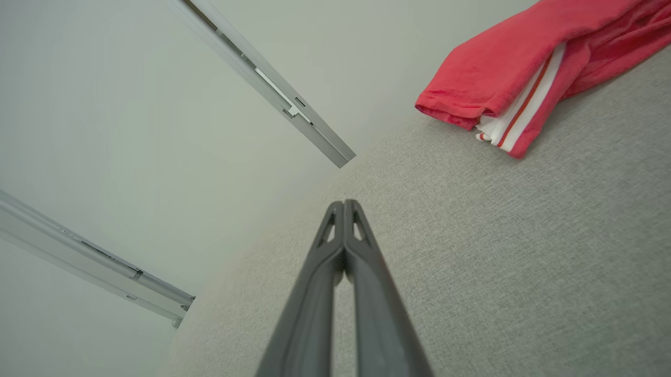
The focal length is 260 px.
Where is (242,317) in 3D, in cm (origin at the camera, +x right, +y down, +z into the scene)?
(-14.4, 20.0, 38.9)

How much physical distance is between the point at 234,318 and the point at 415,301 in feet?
1.066

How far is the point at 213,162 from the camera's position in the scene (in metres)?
0.851

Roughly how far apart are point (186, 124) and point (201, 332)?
597 millimetres

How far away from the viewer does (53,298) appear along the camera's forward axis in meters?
0.907

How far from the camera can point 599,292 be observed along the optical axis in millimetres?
138

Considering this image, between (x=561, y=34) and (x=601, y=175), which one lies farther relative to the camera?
(x=561, y=34)

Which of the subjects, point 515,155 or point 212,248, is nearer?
point 515,155

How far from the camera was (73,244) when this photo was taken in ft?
3.364

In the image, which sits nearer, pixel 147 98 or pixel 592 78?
pixel 592 78

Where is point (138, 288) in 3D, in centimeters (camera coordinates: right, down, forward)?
(-88.6, 45.3, 111.4)

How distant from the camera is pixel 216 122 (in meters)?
0.782

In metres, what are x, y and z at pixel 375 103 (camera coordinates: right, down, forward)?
(0.111, -0.239, 0.744)

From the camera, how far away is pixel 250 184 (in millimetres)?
897

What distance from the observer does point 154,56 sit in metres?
0.686

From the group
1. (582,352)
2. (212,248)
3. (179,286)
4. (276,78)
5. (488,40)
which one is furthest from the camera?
(179,286)

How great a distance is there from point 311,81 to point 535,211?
64.8cm

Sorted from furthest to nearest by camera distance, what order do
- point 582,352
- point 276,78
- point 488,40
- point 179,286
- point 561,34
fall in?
point 179,286 > point 276,78 > point 488,40 > point 561,34 > point 582,352

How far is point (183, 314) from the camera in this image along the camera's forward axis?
1.184 m

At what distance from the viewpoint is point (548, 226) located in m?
0.175

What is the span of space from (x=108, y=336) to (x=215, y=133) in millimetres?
970

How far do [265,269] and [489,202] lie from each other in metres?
0.357

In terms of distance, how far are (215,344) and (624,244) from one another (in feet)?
1.603
